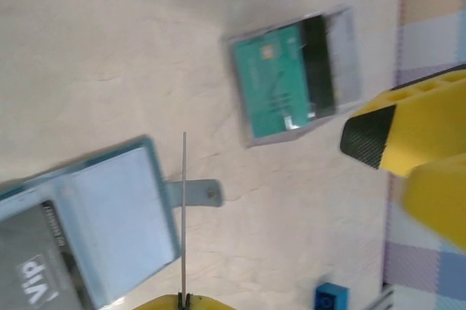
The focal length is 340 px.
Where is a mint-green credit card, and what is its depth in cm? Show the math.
Position in the image: (268, 59)
Opposite edges: (264, 34), (285, 131)
Size in the image = √((285 − 264)² + (131 − 34)²) = 99 px
Actual size ≈ 8.9 cm
Depth = focal length × actual size ÷ size in the image = 340 × 8.9 ÷ 99 = 30.6 cm
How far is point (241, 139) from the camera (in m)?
0.338
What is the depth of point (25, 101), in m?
0.201
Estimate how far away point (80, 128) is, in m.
0.225
